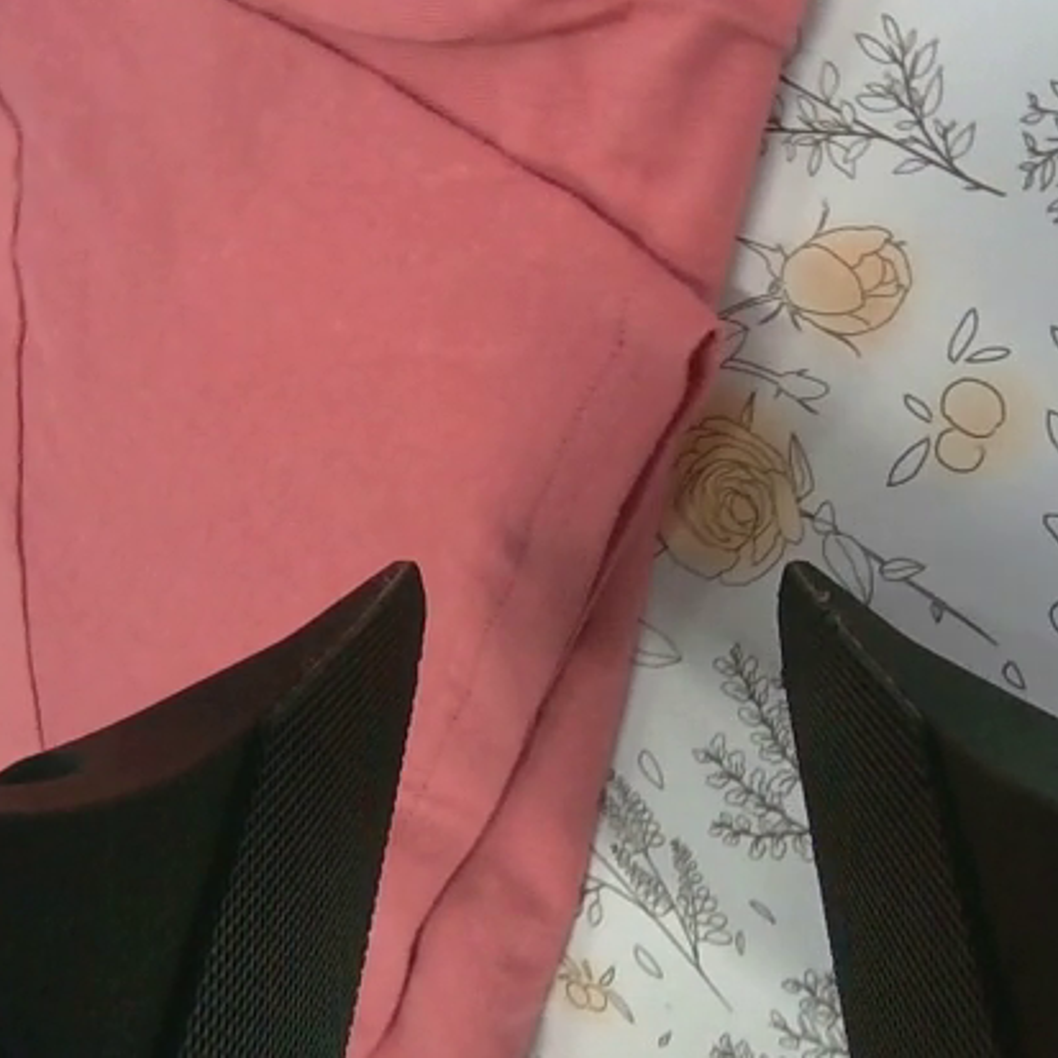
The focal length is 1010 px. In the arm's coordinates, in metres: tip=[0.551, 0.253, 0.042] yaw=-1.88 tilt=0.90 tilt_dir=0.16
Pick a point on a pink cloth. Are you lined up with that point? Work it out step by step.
Pink cloth: pixel (285, 201)
Spot straight below the gripper: (643, 567)
Error right in the picture ≈ -0.073 m
Error up in the picture ≈ 0.062 m
Picture right, in the arm's axes = (cos(yaw), sin(yaw)) = (cos(-1.88), sin(-1.88)) = (-0.304, -0.953)
Picture up, in the arm's axes = (-sin(yaw), cos(yaw)) = (0.953, -0.304)
Move = error right × picture right + error up × picture up = -0.073 × (-0.304, -0.953) + 0.062 × (0.953, -0.304) = (0.081, 0.051) m
Target = tip + move = (0.551, 0.253) + (0.081, 0.051) = (0.632, 0.304) m
Distance to move = √(0.081² + 0.051²) = 0.096 m
Lined up (within 0.02 m)? 0.096 ≥ 0.02, so no
